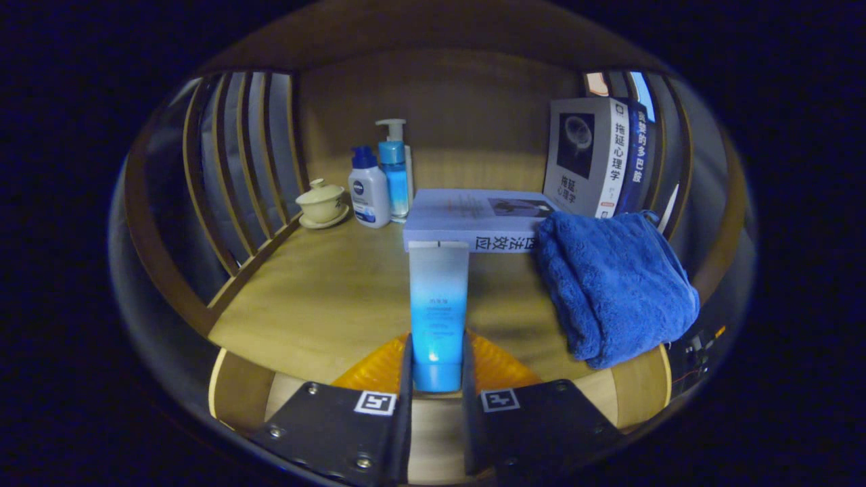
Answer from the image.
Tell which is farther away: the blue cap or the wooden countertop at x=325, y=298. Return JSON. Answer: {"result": "blue cap"}
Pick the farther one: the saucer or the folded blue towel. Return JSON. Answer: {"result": "saucer"}
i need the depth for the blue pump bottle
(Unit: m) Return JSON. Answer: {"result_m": 0.292}
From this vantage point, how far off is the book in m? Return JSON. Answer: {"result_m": 0.283}
